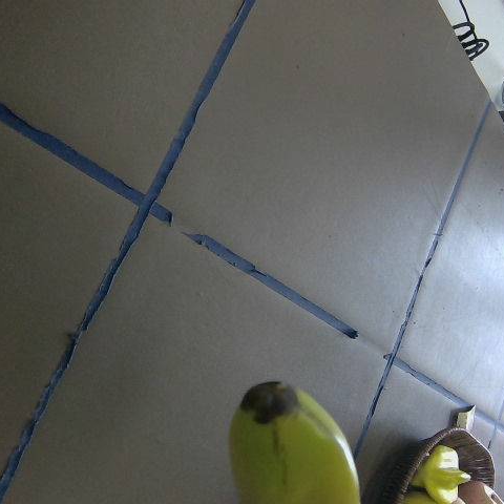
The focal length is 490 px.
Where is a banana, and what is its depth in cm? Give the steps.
Pixel: (290, 450)
Opposite edges: (229, 443), (347, 443)
Size in pixels = 347 - 229 = 118 px
Actual size: about 2.8 cm
Depth = focal length * actual size / size in pixels = 490 * 2.8 / 118 = 11.6 cm
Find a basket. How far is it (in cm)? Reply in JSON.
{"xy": [475, 457], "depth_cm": 73.8}
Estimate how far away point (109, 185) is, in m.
0.347
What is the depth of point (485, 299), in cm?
77.2
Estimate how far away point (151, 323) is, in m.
0.385
